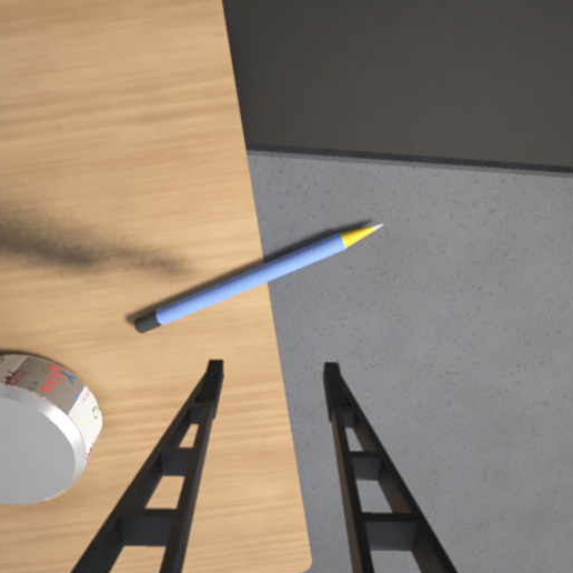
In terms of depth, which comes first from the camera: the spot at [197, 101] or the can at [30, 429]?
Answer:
the spot at [197, 101]
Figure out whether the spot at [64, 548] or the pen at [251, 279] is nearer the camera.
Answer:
the pen at [251, 279]
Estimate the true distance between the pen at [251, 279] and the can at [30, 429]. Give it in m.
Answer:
around 0.139 metres
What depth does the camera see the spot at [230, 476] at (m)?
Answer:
around 0.301 metres
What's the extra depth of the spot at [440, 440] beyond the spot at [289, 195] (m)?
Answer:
around 0.072 metres
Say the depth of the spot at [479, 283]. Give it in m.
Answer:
around 0.247 metres
